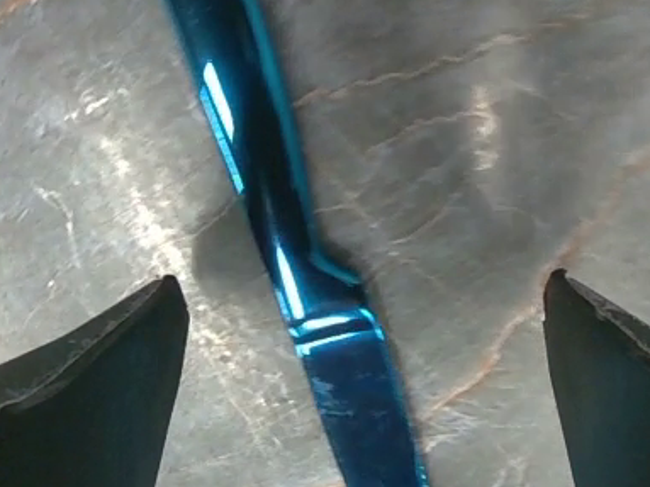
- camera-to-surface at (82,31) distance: 14.8 centimeters
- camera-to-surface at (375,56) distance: 14.5 centimeters
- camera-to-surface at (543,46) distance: 14.2 centimeters
